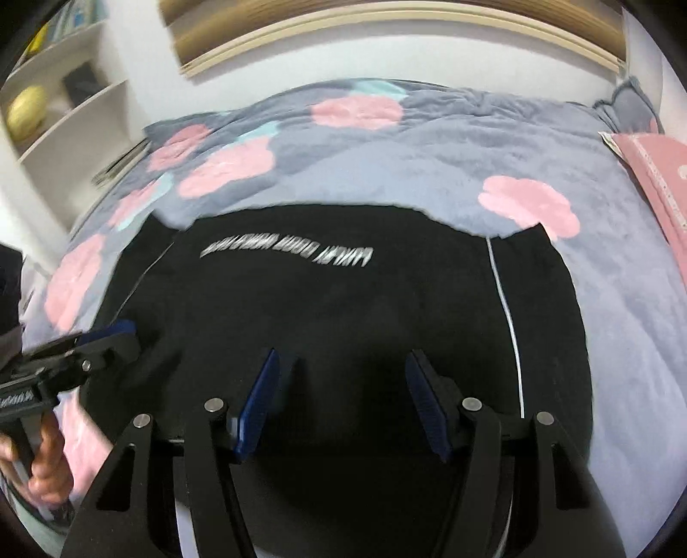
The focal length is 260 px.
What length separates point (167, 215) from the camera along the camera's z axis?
1.237 feet

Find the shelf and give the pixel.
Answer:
(71,114)

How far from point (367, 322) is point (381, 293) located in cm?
2.1

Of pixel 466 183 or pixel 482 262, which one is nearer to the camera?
pixel 482 262

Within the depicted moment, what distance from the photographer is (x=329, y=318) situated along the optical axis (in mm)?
135

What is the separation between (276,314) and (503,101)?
0.621 meters

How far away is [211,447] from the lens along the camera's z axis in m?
0.053

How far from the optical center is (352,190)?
315 mm

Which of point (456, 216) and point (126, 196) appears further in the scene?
point (126, 196)

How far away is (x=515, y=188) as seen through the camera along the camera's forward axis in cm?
26.6

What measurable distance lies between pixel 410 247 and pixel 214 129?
2.315 feet

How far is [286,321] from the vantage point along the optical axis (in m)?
0.137

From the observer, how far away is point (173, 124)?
639 millimetres

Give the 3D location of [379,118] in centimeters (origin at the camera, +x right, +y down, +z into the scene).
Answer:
(7.2, -32.2, 42.9)

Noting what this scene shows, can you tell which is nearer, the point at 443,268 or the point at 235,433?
the point at 235,433

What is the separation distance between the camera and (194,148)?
0.551 m

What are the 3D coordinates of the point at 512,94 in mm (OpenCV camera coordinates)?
(393, -443, 386)

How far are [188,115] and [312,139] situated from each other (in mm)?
608
